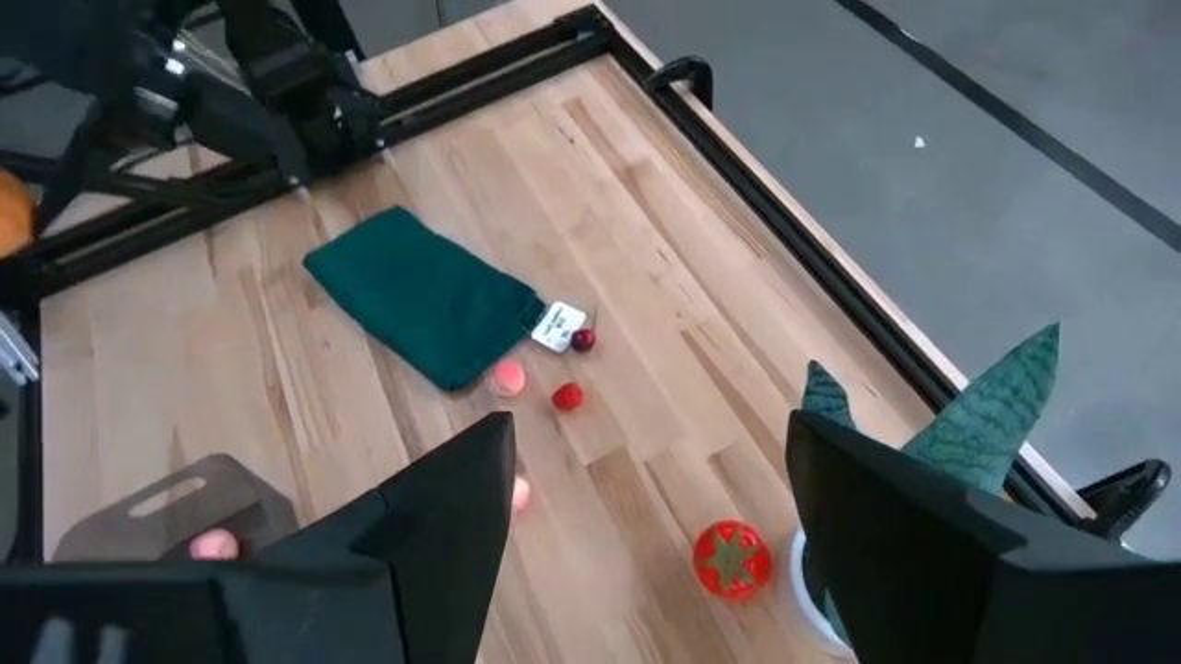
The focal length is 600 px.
> Which one is more in the foreground, the tomato seen at [731, 554] or the red fruit seen at [567, 397]?
The tomato
> Tell me if the tomato seen at [731, 554] would slide into a 4.1 cm opening without touching the sides. Return a boolean.
False
> From where this photo was taken, how far away is the small white tag seen at [563, 320]?
Approximately 57.3 cm
